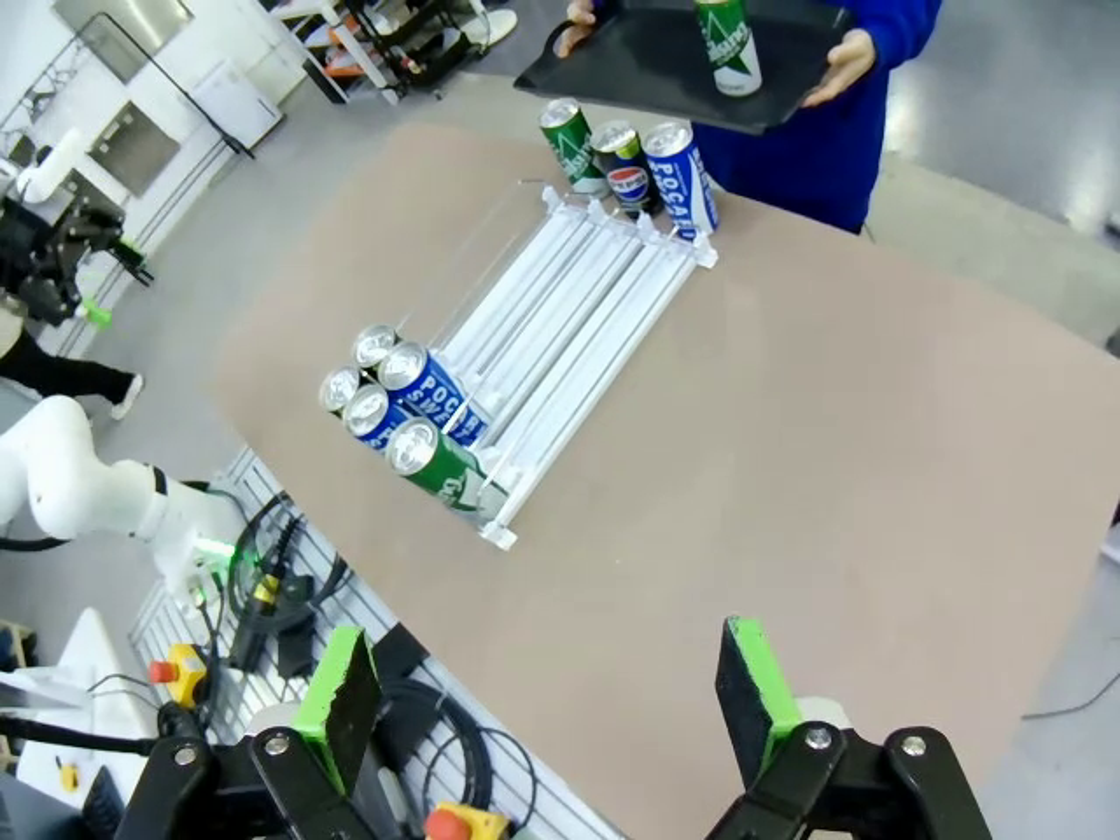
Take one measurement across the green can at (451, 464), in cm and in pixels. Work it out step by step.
True size ≈ 4.8 cm
Endpoints: (431, 494), (463, 447)
Size in pixels = √((463 - 431)² + (494 - 447)²) = 57 px
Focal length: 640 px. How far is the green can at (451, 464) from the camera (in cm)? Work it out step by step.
Distance = focal length × true size / size in pixels = 640 × 4.8 / 57 = 53.9 cm
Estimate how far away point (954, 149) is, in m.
1.58
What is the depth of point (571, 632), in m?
0.55
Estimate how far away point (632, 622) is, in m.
0.53
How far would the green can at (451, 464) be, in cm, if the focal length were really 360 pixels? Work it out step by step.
Distance = focal length × true size / size in pixels = 360 × 4.8 / 57 = 30.3 cm
